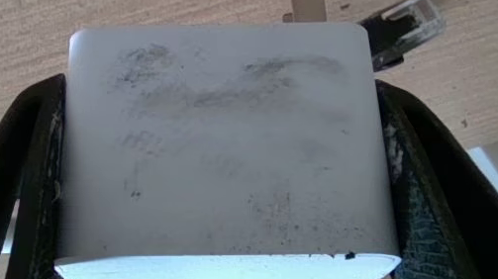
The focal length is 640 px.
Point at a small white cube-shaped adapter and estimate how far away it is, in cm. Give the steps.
Location: (226, 185)
Edge pixels: (64, 160), (384, 154)
Size in the image = √((384 − 64)² + (160 − 154)²) = 320 px
True size ≈ 5.5 cm
Depth = focal length × true size / size in the image = 640 × 5.5 / 320 = 11.0 cm
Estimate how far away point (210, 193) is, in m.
0.108
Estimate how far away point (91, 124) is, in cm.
11.2
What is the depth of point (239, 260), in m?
0.105
